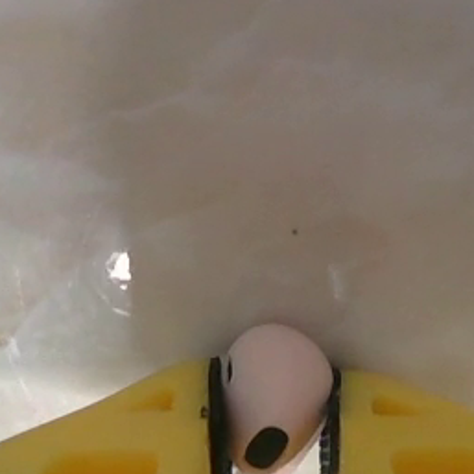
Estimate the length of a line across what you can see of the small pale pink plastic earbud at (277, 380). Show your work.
Real size: about 1.6 cm
Endpoints: (272, 326), (286, 463)
Size in pixels = sqrt((286 - 272)^2 + (463 - 326)^2) = 138 px
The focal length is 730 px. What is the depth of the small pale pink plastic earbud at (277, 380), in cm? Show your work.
Distance = focal length * real size / size in pixels = 730 * 1.6 / 138 = 8.5 cm
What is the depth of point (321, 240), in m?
0.083
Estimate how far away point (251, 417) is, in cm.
8.3
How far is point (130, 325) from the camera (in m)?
0.092
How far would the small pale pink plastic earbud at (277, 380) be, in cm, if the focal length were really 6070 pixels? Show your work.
Distance = focal length * real size / size in pixels = 6070 * 1.6 / 138 = 70.4 cm
